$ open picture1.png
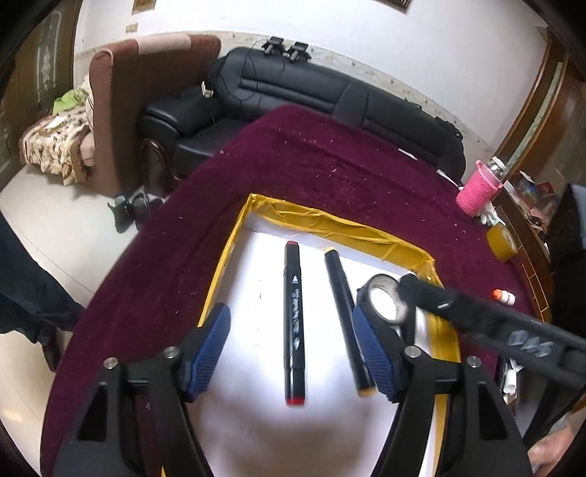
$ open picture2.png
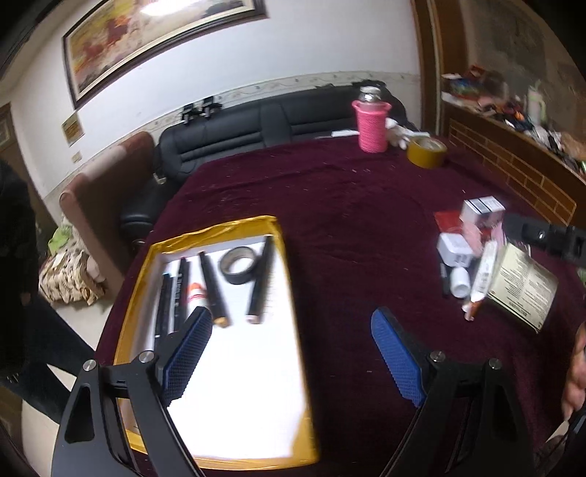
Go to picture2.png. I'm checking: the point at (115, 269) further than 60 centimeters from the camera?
yes
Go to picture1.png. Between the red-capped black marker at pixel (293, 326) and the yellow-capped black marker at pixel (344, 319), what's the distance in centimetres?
4.9 centimeters
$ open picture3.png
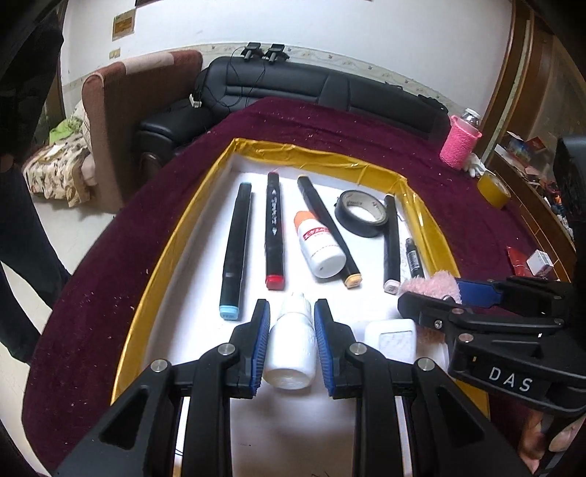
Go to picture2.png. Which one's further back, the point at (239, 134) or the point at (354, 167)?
the point at (239, 134)
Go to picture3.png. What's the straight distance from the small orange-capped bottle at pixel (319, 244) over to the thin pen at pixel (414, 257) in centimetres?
10.8 centimeters
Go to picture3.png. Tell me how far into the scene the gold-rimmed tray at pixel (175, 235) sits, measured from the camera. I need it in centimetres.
13.5 centimeters
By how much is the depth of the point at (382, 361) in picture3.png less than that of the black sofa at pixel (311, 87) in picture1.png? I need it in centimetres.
103.4 centimeters
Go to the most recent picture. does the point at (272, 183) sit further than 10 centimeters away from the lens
yes
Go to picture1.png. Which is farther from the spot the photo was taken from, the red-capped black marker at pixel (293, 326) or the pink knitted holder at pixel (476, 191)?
the pink knitted holder
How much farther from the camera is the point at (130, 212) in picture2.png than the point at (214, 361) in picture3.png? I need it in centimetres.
105.0 centimeters
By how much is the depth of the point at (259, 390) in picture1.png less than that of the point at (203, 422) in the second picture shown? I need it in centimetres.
2.8 centimeters
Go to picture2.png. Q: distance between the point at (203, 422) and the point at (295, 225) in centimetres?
32.1 centimeters
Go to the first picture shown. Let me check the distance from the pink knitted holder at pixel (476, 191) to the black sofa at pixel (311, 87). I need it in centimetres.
111.1 centimeters
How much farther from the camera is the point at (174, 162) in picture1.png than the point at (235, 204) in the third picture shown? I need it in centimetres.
77.2 centimeters
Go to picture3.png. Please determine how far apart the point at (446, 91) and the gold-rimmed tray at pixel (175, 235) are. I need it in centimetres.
204.1 centimeters
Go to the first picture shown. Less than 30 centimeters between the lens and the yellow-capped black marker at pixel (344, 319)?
yes
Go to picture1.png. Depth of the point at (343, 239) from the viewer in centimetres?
23.4 centimeters
